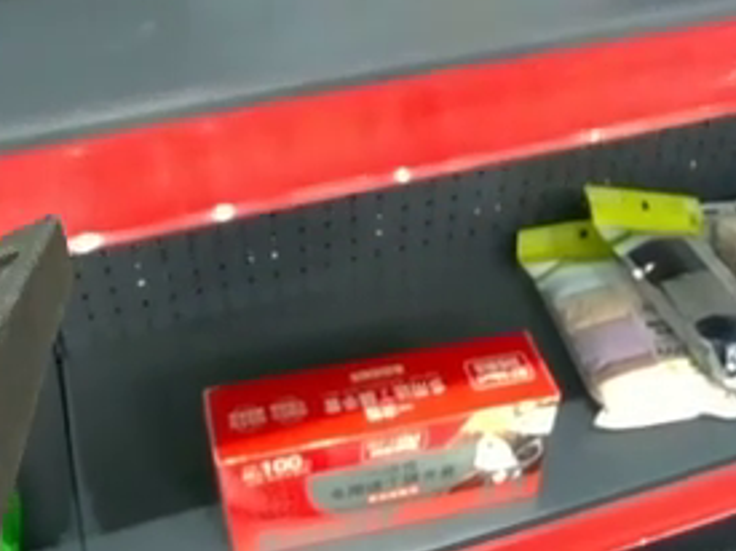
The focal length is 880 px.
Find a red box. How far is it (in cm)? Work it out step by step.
Location: (386, 442)
Edge pixels: (215, 475), (556, 407)
Apparent size = sqrt((556 - 215)^2 + (475 - 407)^2) = 348 px
Real size: about 23.6 cm
Depth = focal length * real size / apparent size = 880 * 23.6 / 348 = 59.7 cm
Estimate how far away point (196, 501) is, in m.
0.682
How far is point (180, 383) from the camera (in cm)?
77.4
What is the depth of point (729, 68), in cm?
38.1
